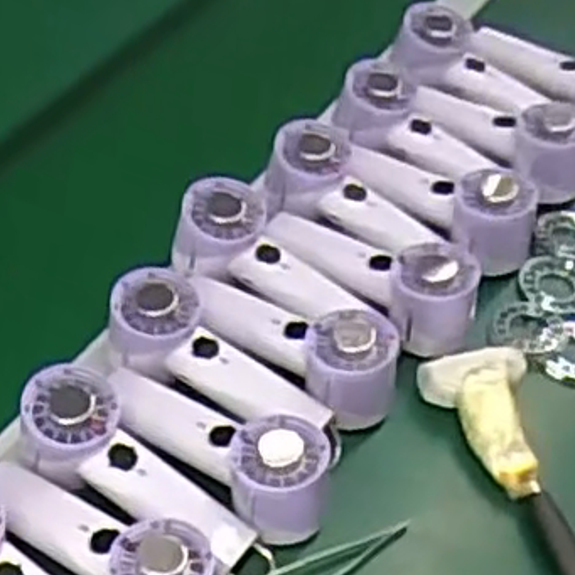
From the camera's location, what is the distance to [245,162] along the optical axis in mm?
2284

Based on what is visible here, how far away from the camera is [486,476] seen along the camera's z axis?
792mm

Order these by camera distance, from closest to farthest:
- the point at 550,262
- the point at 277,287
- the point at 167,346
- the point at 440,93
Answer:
the point at 167,346, the point at 277,287, the point at 550,262, the point at 440,93

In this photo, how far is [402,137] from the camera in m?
1.01

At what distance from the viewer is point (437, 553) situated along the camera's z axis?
2.430ft

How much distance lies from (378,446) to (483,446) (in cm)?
7.4

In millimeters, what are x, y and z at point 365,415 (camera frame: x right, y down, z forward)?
(56, 93, 789)

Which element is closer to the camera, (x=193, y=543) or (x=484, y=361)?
(x=193, y=543)

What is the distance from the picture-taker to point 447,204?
3.021ft

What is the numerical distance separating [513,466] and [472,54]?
18.96 inches

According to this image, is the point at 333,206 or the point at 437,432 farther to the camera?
the point at 333,206

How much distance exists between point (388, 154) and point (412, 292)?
201 mm

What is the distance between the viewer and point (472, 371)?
2.661ft

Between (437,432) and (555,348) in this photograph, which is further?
(555,348)

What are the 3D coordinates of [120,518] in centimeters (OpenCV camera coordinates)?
(-10.8, 15.0, 69.4)

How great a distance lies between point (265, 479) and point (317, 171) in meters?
0.32

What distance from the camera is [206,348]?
2.567 feet

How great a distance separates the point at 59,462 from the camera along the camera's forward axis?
69.5 centimetres

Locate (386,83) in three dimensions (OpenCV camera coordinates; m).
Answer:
(0.087, -0.180, 1.012)

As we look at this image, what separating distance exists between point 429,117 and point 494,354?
0.29 m

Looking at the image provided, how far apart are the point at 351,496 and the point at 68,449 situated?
19.9 cm

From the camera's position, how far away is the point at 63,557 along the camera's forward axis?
665mm

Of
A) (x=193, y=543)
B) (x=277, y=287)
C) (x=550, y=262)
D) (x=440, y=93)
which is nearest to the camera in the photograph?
(x=193, y=543)
